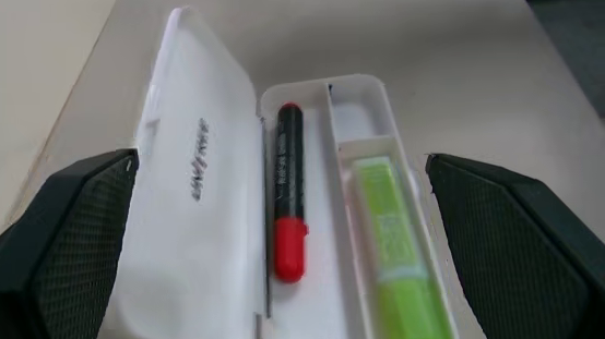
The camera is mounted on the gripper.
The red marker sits 0.24 meters from the camera.
